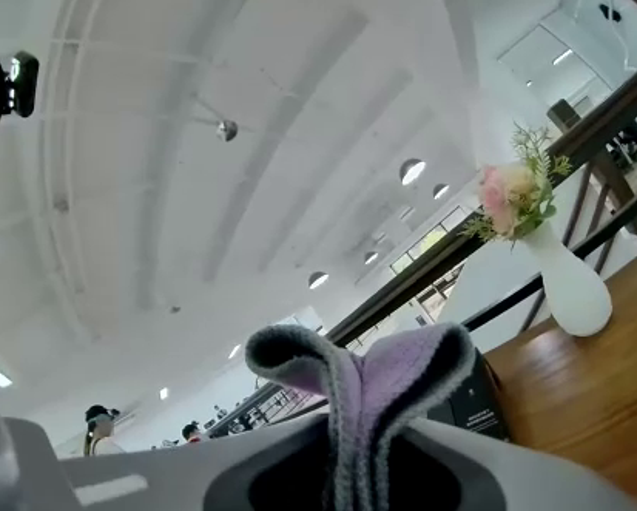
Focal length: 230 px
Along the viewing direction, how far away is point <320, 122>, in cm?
Close to 387.8 centimetres.
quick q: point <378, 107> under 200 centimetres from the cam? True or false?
False.
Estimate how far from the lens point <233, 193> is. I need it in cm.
Roughly 420.2 centimetres.
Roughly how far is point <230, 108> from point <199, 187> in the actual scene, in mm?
Close to 1293 millimetres.
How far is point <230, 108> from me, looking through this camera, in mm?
Its depth is about 3023 millimetres.
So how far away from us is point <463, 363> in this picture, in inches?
Somewhere near 2.9 inches.
